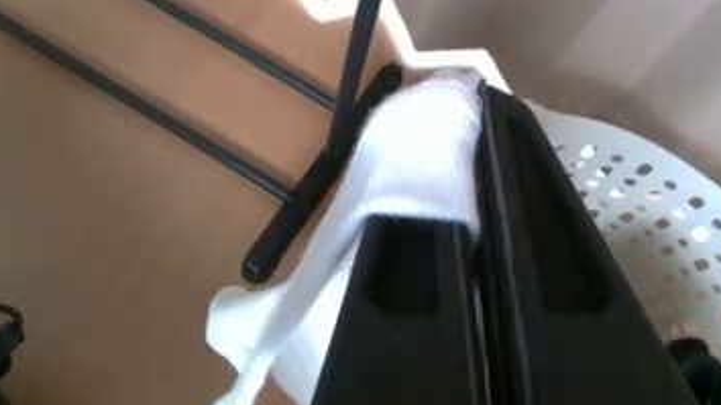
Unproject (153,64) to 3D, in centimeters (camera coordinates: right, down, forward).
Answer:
(-31.7, -21.5, 102.6)

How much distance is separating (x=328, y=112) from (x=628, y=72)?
45.2 centimetres

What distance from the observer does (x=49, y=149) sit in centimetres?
95.6

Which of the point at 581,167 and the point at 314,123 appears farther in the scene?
the point at 314,123

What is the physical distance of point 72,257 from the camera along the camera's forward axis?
35.80 inches

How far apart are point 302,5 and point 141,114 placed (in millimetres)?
324

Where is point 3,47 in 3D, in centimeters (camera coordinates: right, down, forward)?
(-53.0, -23.2, 100.1)

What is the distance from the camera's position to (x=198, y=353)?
88.5 cm

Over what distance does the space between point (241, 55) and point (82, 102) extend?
241 millimetres

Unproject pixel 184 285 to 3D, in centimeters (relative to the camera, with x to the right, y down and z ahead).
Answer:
(-23.3, 10.9, 91.5)

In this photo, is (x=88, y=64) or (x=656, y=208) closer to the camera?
(x=656, y=208)

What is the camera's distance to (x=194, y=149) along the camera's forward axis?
0.986m

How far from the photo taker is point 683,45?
0.781 metres

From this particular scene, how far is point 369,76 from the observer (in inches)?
42.12

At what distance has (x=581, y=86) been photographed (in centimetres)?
93.3

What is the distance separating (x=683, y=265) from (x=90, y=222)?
30.82 inches

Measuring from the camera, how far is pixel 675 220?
78.2cm

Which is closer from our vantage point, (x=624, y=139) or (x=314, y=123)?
(x=624, y=139)

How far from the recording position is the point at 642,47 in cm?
82.1

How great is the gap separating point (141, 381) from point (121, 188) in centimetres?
26.4

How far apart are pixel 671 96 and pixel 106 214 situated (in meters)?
0.785
